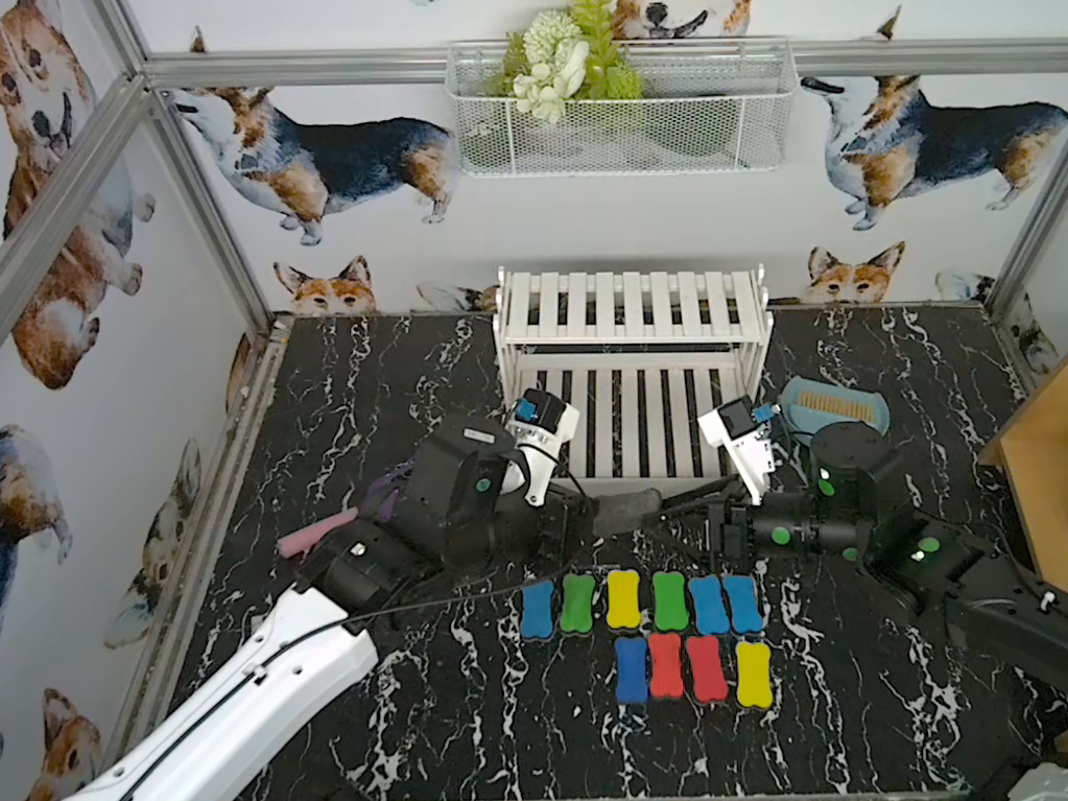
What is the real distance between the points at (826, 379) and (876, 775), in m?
0.542
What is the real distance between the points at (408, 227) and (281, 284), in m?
0.251
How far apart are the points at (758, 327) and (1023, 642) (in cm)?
40.3
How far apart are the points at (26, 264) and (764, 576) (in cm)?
83.8
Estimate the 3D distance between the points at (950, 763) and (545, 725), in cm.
42.8
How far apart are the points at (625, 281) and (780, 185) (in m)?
0.365
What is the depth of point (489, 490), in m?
0.564
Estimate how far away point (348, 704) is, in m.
0.861
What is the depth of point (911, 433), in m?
1.091
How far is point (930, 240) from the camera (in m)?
1.198
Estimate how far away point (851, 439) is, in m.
0.623
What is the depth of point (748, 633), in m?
0.898
